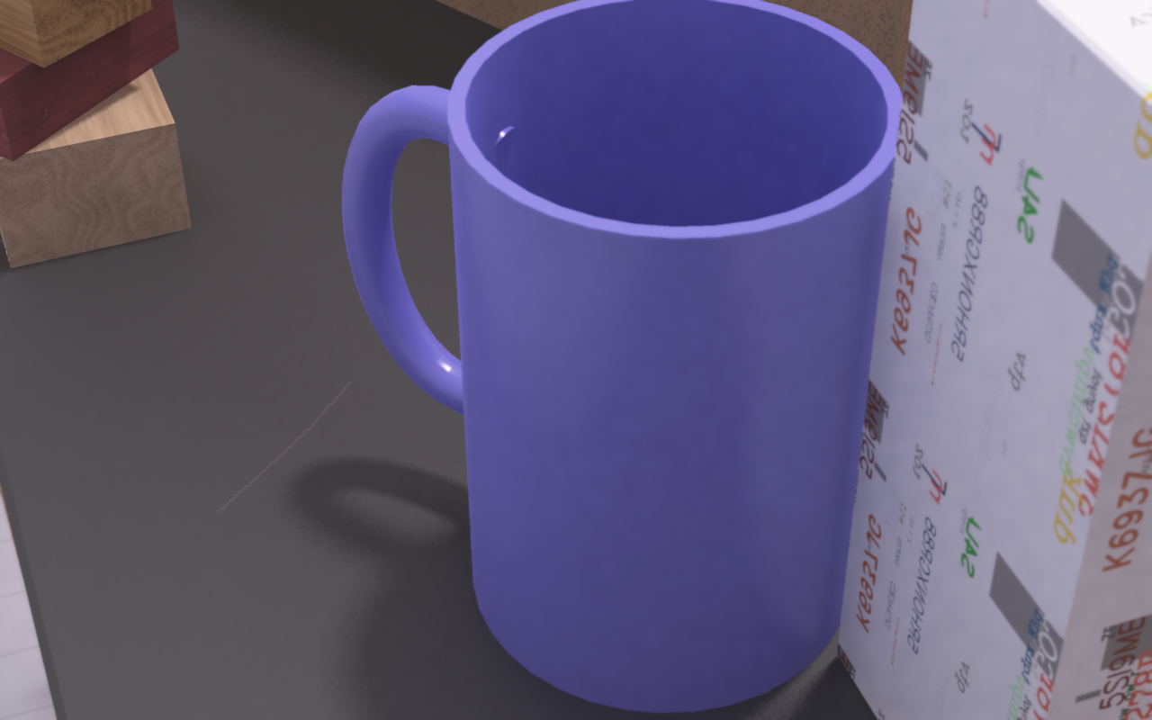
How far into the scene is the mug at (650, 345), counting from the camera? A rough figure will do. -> 13 inches
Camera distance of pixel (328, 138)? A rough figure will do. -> 21 inches
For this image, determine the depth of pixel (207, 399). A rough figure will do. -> 18 inches
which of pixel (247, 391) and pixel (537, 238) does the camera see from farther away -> pixel (247, 391)
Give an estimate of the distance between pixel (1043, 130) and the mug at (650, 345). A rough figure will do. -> 3 inches
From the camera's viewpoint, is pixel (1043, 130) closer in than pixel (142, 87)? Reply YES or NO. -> YES
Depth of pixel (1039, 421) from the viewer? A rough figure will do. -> 11 inches
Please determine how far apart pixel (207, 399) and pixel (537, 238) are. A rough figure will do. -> 6 inches
